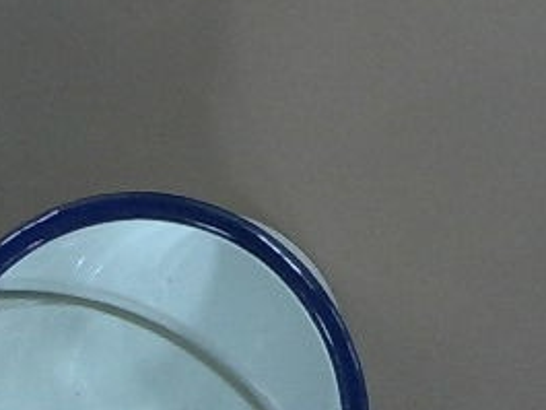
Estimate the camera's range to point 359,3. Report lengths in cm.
32.6 cm
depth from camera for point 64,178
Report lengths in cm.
33.8 cm
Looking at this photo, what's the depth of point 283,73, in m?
0.330 m
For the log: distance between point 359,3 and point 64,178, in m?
0.120 m
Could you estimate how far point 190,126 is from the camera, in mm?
333 mm
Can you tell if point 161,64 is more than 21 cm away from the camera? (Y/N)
Y
